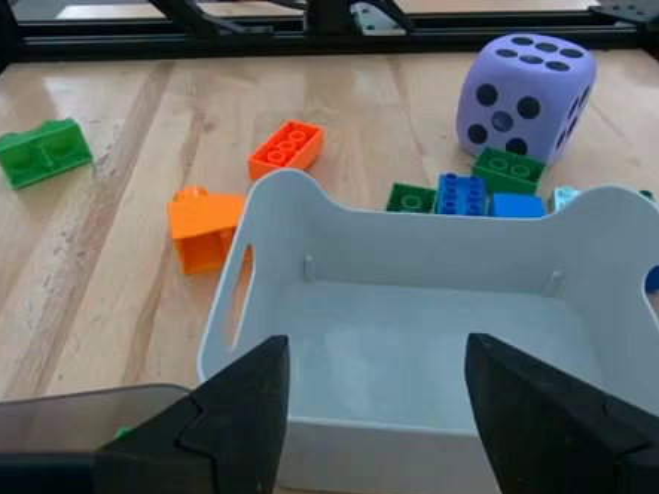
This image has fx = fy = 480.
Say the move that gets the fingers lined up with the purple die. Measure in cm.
12.8 right / 6.3 up
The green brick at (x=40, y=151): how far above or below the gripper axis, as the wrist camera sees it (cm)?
1.3 up
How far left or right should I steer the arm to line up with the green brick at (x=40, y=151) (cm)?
23.2 left
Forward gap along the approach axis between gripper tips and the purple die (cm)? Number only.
26.2
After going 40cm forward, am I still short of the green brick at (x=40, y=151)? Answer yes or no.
no
